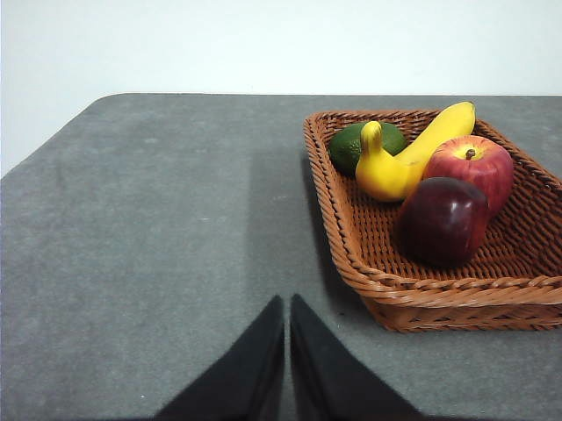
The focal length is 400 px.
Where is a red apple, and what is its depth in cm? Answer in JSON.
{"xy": [470, 167], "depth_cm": 31.4}
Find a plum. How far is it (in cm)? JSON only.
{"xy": [441, 220], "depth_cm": 27.8}
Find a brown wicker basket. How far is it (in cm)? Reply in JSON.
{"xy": [413, 284], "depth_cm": 21.4}
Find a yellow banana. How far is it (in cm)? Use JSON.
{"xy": [413, 158], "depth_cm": 37.0}
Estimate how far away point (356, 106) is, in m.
0.659
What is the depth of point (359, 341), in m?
0.258
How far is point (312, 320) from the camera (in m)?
0.103
